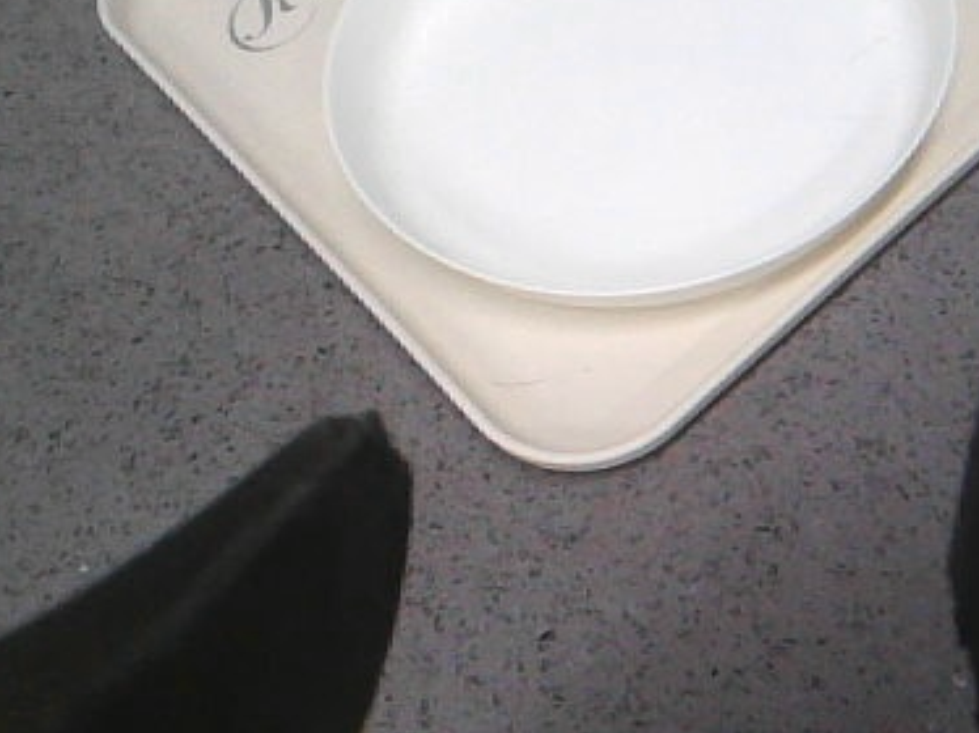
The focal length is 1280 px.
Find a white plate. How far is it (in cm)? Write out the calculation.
Pixel: (658, 51)
Endpoints: (329, 112), (953, 16)
Size in the image = √((953 - 329)² + (112 - 16)²) = 631 px
Physical size ≈ 18.0 cm
Depth = focal length × physical size / size in the image = 1280 × 18.0 / 631 = 36.5 cm
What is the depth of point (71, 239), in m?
0.381
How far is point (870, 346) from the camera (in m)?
0.327
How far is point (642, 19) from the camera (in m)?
0.396
